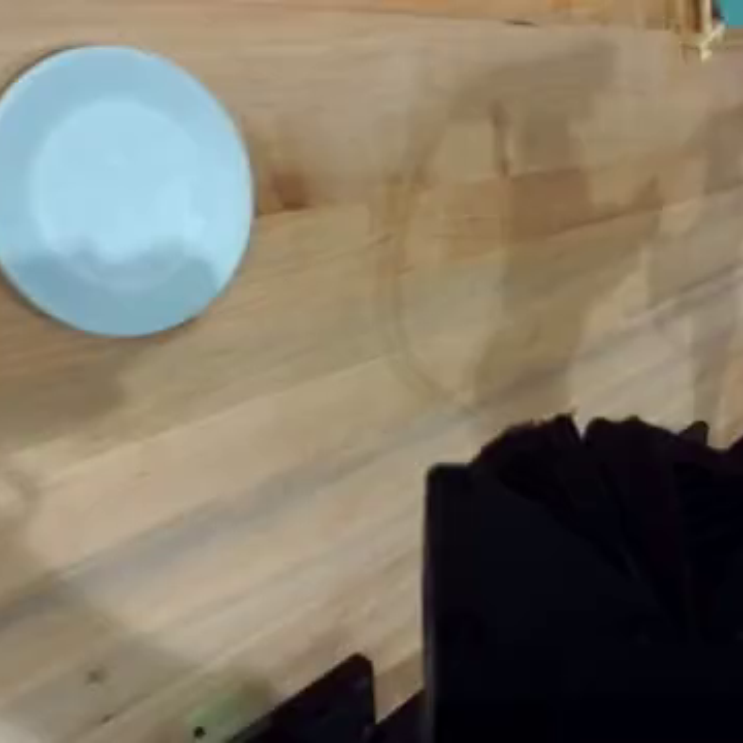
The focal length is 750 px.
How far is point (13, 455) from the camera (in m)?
0.303
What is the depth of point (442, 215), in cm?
45.2
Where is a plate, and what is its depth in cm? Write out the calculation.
Position in the image: (114, 182)
Edges: (114, 48), (114, 335)
Apparent size = 335 - 48 = 287 px
Real size ~ 11.2 cm
Depth = focal length * real size / apparent size = 750 * 11.2 / 287 = 29.3 cm
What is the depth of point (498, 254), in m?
0.498
